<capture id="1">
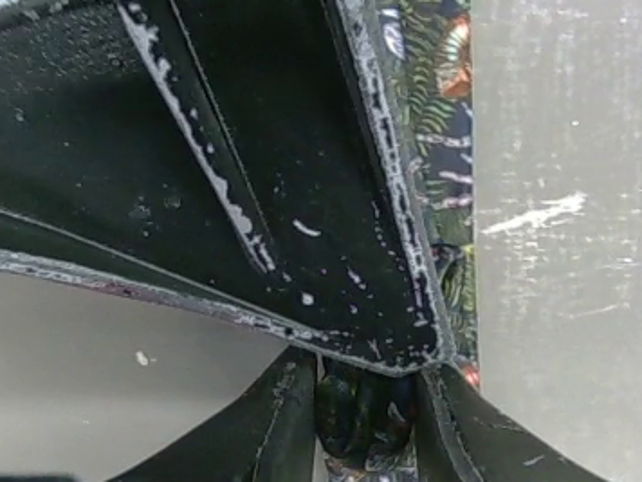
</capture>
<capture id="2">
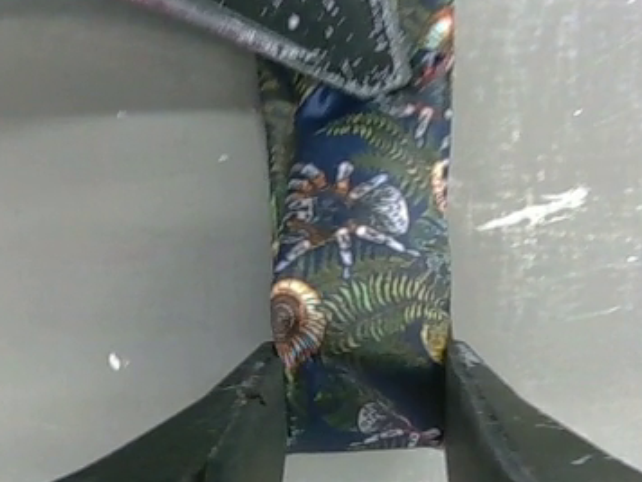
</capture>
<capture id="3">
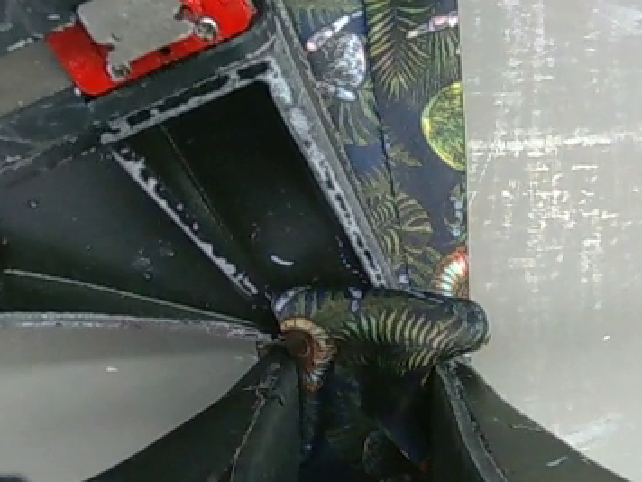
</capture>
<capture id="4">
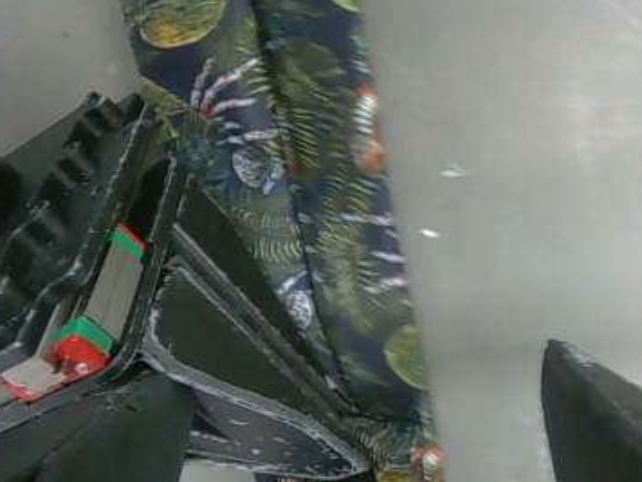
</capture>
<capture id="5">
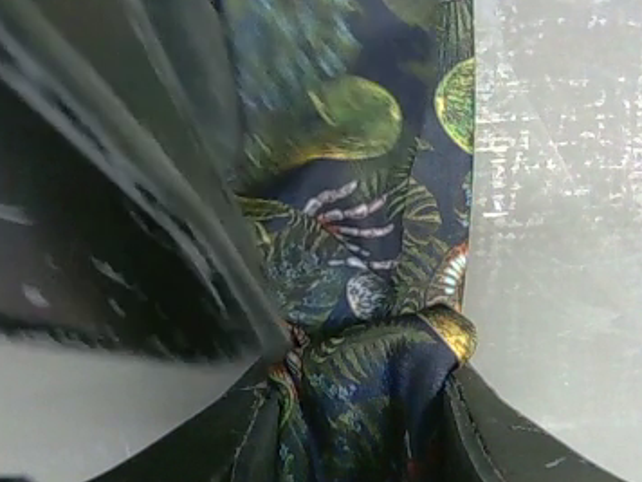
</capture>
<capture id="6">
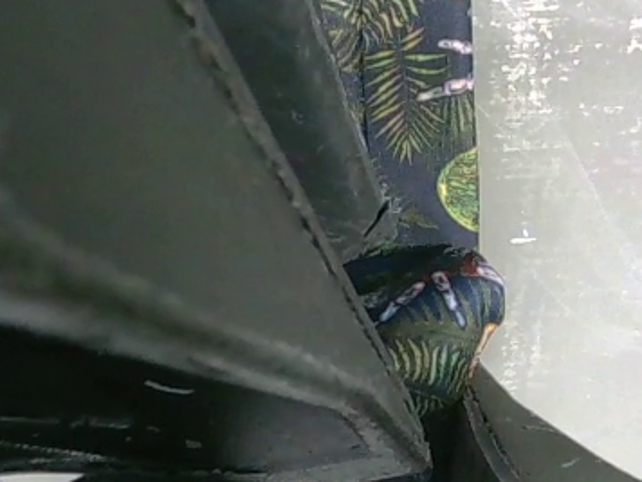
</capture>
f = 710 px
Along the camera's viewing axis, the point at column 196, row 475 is 7.5 cm out.
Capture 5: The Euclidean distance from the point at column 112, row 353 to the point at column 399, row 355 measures 6.8 cm.
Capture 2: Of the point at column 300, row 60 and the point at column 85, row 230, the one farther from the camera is the point at column 85, row 230.
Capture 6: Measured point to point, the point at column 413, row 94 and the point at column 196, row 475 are 7.7 cm apart.
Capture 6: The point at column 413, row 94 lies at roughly 12.4 cm from the camera.
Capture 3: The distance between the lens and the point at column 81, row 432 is 16.5 cm.
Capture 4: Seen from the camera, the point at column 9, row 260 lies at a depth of 11.7 cm.
